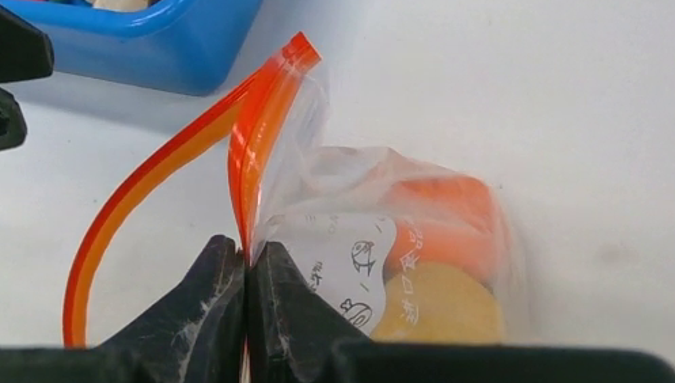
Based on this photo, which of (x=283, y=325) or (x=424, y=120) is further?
(x=424, y=120)

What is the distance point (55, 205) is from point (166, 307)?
40.0 cm

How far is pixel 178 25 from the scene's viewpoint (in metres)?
0.360

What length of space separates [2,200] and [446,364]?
0.510 m

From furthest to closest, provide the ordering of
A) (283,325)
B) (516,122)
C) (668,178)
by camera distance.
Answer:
(516,122)
(668,178)
(283,325)

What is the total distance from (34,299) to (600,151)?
402mm

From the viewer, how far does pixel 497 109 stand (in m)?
0.412

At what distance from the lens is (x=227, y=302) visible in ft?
0.344

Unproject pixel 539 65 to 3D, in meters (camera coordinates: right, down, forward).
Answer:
(0.136, -0.086, 0.421)

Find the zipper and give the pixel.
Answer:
(147, 184)

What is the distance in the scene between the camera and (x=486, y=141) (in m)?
0.403

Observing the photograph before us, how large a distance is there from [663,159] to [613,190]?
0.035 m

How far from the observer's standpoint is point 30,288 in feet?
1.364

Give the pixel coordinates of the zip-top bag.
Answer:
(393, 224)

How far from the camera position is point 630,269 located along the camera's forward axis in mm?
354

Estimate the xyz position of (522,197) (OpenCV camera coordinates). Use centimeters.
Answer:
(11.2, 0.4, 38.2)

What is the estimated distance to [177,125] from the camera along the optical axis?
45.5 cm

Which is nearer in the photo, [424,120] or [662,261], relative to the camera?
[662,261]

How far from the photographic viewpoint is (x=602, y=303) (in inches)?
13.70
